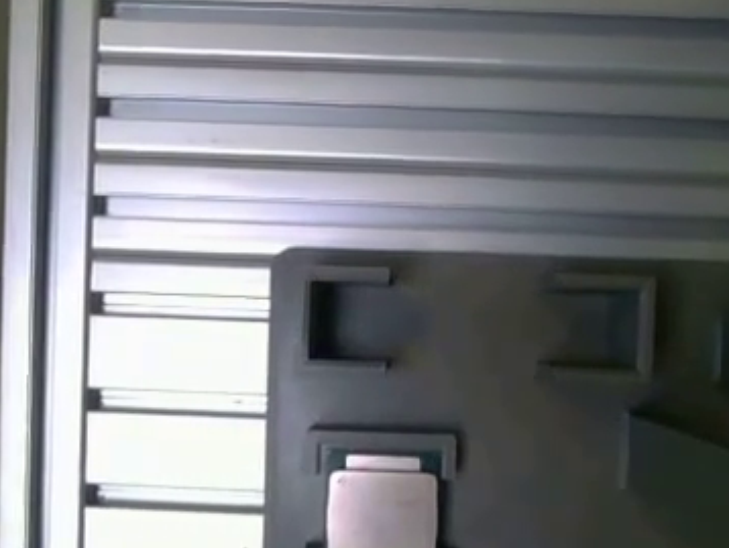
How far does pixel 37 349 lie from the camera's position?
33.0 centimetres

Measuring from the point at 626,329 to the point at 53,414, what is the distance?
23.0 cm

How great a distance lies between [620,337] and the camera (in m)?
0.30

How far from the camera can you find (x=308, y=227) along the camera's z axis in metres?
0.33

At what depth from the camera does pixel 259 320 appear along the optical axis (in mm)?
328

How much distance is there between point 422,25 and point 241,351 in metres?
0.15

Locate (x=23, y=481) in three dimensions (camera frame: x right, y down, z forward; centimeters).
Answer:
(-14.0, 8.5, 32.4)

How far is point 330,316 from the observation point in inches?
12.56

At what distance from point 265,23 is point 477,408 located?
0.18 meters

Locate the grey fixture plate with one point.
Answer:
[534, 467]

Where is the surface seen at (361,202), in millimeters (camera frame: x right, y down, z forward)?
(-1, -28, 329)

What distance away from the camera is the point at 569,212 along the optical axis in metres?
0.33

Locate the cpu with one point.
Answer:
[385,518]

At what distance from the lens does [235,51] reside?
33.4cm

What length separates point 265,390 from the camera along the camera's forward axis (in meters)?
0.33

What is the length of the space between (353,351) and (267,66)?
12.0 centimetres
